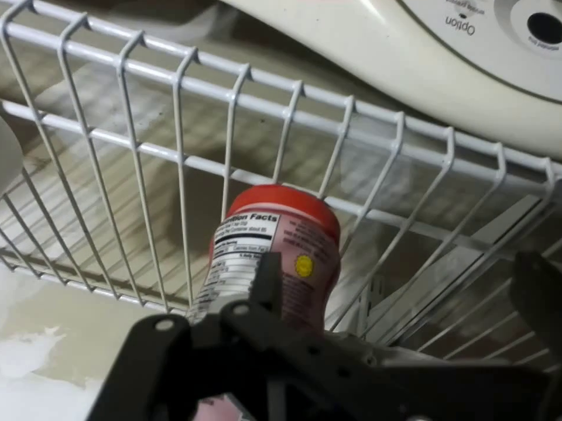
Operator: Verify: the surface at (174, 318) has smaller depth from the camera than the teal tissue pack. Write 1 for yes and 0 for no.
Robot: There isn't a teal tissue pack in this view.
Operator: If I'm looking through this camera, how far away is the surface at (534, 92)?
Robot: 12.8 in
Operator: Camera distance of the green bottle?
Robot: The camera can't see the green bottle from here.
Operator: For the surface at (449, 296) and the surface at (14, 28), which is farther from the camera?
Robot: the surface at (449, 296)
